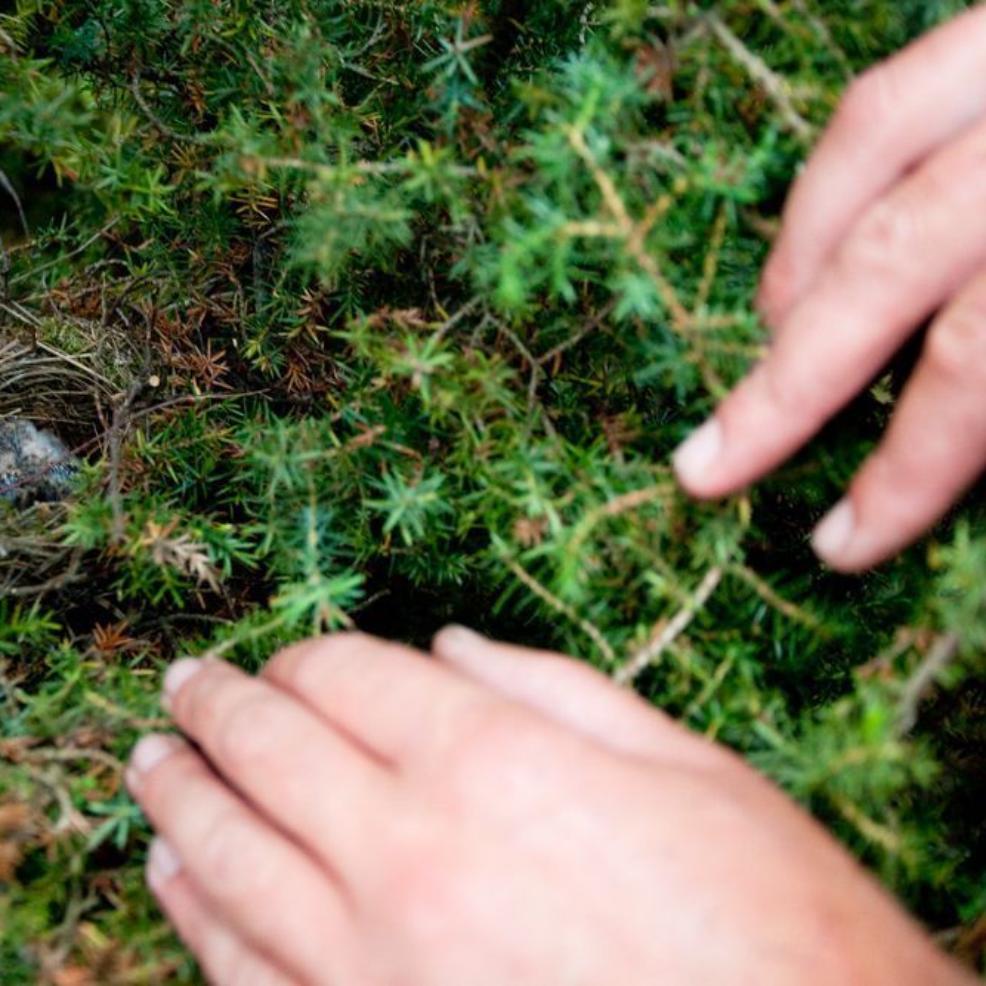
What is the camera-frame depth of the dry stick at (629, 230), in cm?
31.3
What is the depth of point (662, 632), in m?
0.318
